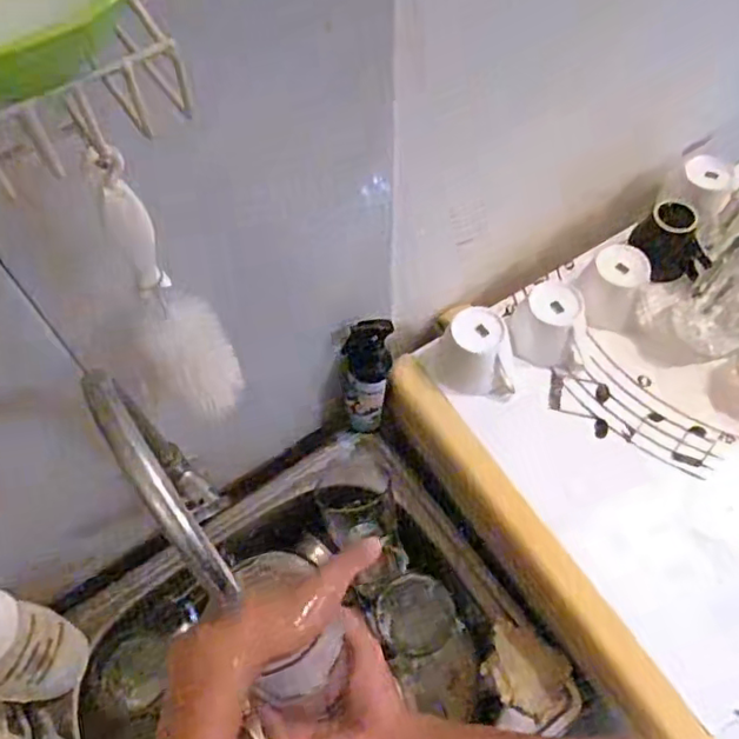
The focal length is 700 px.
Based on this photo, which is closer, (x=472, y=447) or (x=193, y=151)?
(x=472, y=447)

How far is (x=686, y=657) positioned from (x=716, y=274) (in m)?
0.389

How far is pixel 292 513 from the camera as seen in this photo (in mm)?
806

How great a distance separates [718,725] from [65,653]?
0.610 m

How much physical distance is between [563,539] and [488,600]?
10.5 cm

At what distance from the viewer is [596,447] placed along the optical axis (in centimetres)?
74.6

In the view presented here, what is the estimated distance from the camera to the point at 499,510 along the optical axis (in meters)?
0.720

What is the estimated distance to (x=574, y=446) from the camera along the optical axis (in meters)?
0.748

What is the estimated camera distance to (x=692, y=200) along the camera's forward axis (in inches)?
33.63

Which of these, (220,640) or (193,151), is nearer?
(220,640)

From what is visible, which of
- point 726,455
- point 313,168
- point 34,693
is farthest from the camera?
point 313,168

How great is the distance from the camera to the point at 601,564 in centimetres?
70.9

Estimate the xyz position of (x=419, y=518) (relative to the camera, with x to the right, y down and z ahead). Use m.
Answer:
(0.057, 0.169, 0.792)

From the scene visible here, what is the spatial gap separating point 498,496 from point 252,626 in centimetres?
37.7

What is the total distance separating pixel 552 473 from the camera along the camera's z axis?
738 mm

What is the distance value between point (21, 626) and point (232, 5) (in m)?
0.691

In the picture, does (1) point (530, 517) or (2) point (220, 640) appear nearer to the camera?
(2) point (220, 640)

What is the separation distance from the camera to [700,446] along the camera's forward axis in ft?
2.440

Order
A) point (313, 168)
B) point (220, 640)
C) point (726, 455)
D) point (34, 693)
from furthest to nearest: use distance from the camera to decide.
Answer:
point (313, 168)
point (726, 455)
point (34, 693)
point (220, 640)

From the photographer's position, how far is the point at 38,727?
680 millimetres

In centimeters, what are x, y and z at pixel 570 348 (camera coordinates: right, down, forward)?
(22.2, -2.3, 77.4)

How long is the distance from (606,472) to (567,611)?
151 millimetres

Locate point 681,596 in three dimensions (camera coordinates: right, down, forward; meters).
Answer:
(0.304, 0.220, 0.679)
